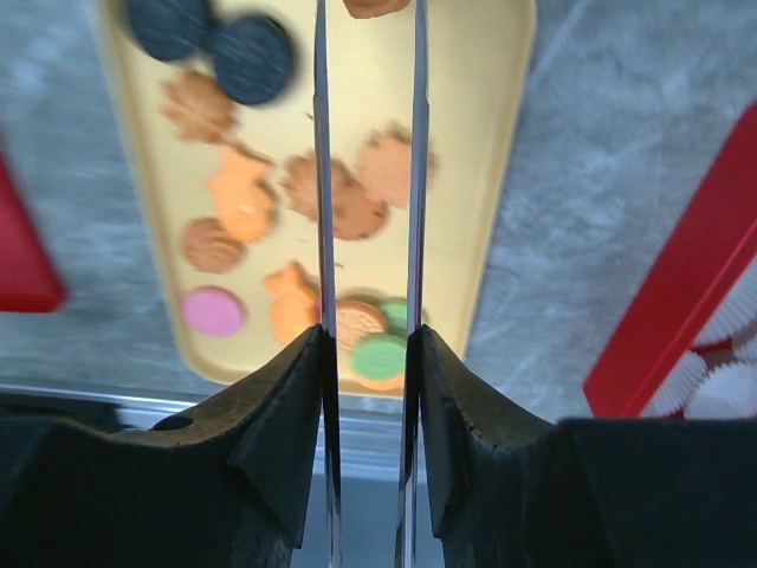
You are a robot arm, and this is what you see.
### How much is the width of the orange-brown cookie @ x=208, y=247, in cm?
4 cm

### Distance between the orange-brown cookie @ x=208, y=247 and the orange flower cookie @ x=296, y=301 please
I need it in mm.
68 mm

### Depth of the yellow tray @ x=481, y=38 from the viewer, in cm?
24 cm

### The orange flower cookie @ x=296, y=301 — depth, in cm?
32 cm

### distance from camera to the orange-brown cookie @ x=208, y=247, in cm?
31 cm

